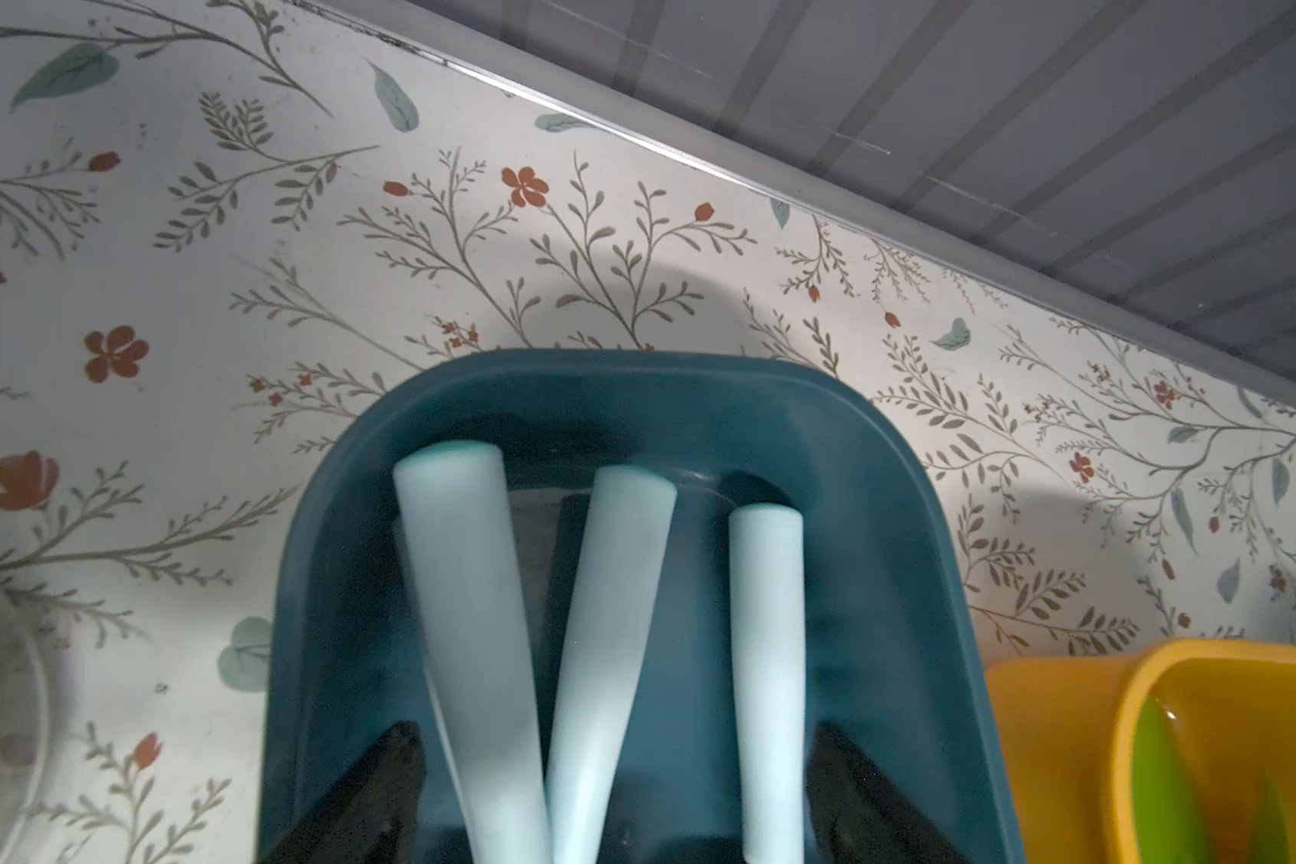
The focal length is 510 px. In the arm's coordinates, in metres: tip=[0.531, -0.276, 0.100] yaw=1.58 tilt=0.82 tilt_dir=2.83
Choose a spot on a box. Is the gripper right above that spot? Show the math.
Box: at (593, 372)
Going straight down, the gripper lands at: (552, 707)
Offset right in the image ~ -0.001 m
Offset up in the image ~ 0.075 m
Image right, in the arm's axes = (cos(yaw), sin(yaw)) = (cos(1.58), sin(1.58)) = (-0.009, 1.000)
Image up, in the arm's axes = (-sin(yaw), cos(yaw)) = (-1.000, -0.009)
Move = offset right * image right + offset up * image up = -0.001 * (-0.009, 1.000) + 0.075 * (-1.000, -0.009) = (-0.075, -0.002) m
Target = tip + move = (0.531, -0.276) + (-0.075, -0.002) = (0.456, -0.278) m
Length of the move = sqrt((-0.075)**2 + (-0.002)**2) = 0.075 m
Lined up (within 0.02 m)? 0.075 >= 0.02, so no
